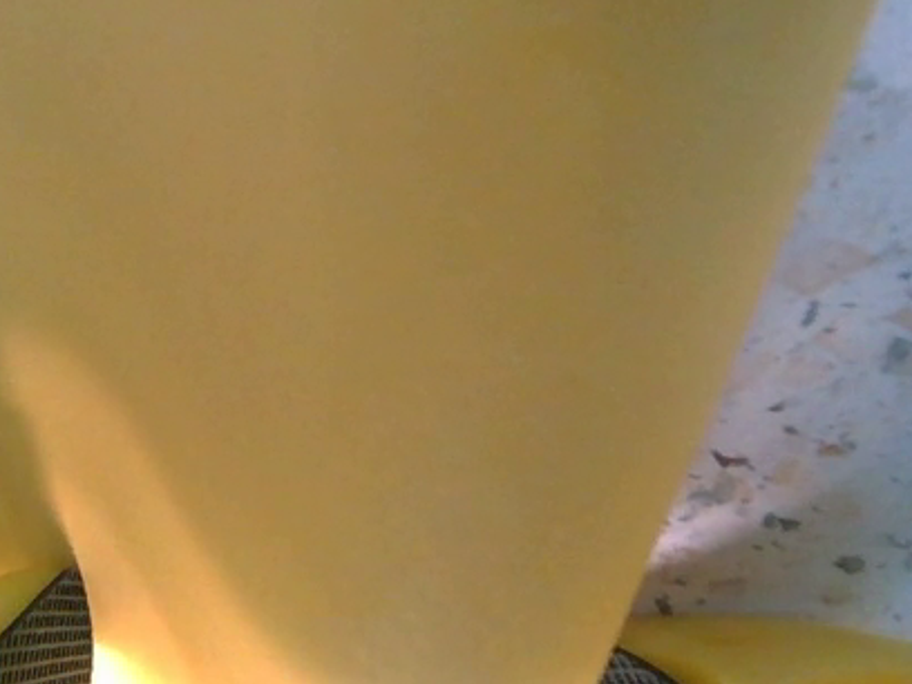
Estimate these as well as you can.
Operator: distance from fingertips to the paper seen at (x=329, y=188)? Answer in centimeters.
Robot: about 5.2 cm
